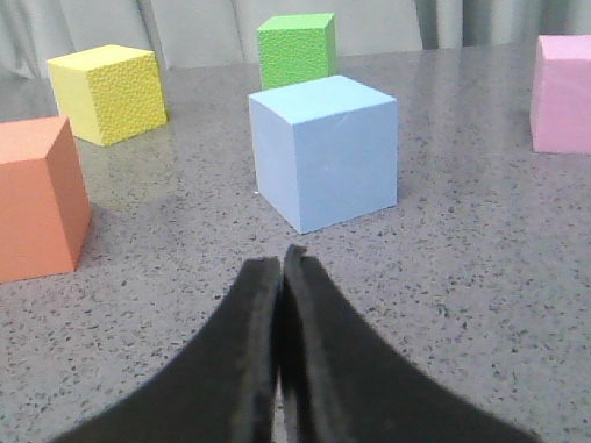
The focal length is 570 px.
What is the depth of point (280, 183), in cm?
30.4
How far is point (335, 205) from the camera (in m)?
0.298
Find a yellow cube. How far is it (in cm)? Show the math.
Location: (106, 86)
Opposite edges: (58, 107), (160, 82)
Size in the image = sqrt((160 - 58)^2 + (107 - 82)^2) = 105 px
Actual size ≈ 8.3 cm
Depth = focal length * actual size / size in the image = 570 * 8.3 / 105 = 45.1 cm
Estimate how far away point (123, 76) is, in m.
0.434
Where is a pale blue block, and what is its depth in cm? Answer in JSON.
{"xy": [326, 130], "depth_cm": 28.0}
